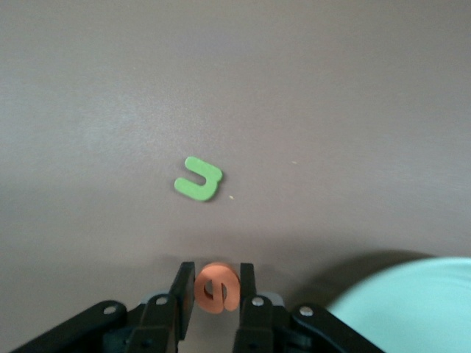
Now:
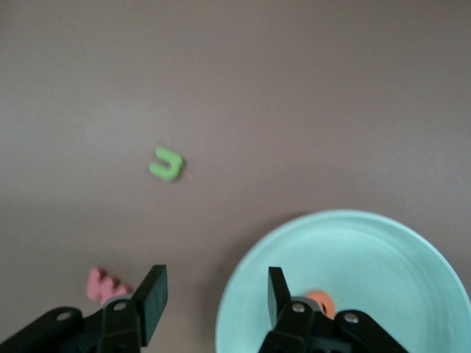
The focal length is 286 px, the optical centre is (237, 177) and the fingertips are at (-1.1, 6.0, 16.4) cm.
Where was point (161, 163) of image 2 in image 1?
[192, 177]
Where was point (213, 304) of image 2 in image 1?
out of view
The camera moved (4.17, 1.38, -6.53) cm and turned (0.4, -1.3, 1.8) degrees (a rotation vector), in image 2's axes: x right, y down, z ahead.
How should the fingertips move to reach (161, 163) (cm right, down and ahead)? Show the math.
In image 1: (192, 177)
Lens distortion: small
Corrected for the turn = (192, 177) rotated by (-0.4, 1.3, -1.8) degrees = (199, 180)
Disparity in x = 199 − 161 = 38 px
Pixels from centre = 199 − 237 = -38 px
Depth = (focal length × move right − pixels from centre × move ahead) / disparity = (286 × 4.17 − (-38) × (-6.53)) / 38 = (1192.62 − 248.14) / 38 = 944.48 / 38 = 24.9 cm
Right of the camera = (x − centre x) × depth / focal length = (161 − 237) × 24.9 / 286 = -6.6 cm
Down from the camera = (y − centre y) × depth / focal length = (163 − 177) × 24.9 / 286 = -1.2 cm
Offset = (right, down, depth) − fingertips = (-6.6, -1.2, 24.9) − (-1.1, 6.0, 16.4) = (-5.5, -7.2, 8.5) cm
Between the fingers? no
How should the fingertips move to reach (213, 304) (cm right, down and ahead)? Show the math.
In image 1: out of view, so can't triangulate
Depth by eye ≈ 24.5 cm
Right of the camera = (x − centre x) × depth / focal length = (213 − 237) × 24.5 / 286 = -2.1 cm
Down from the camera = (y − centre y) × depth / focal length = (304 − 177) × 24.5 / 286 = 10.9 cm
Offset = (right, down, depth) − fingertips = (-2.1, 10.9, 24.5) − (-1.1, 6.0, 16.4) = (-1.0, 4.9, 8.1) cm
Between the fingers? no
